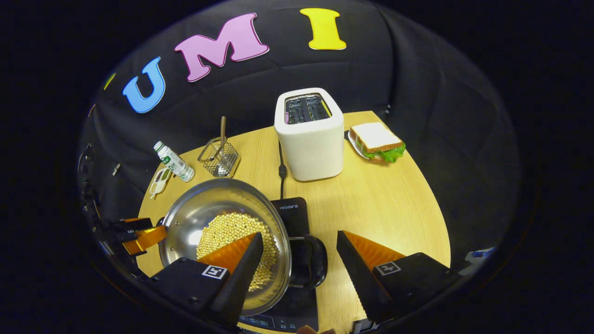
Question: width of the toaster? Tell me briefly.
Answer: Around 4.3 in across.

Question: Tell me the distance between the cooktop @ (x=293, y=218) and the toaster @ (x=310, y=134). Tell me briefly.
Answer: That's roughly 6.3 in.

